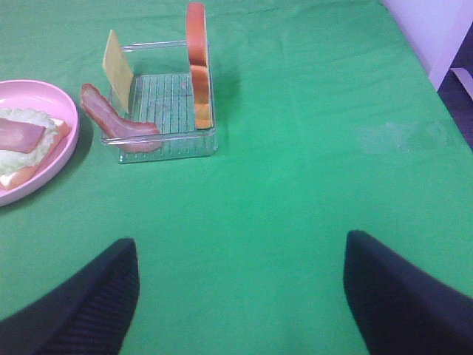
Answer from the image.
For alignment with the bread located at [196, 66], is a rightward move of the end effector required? no
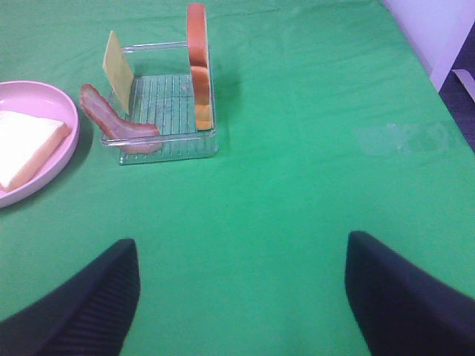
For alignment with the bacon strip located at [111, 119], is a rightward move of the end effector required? no
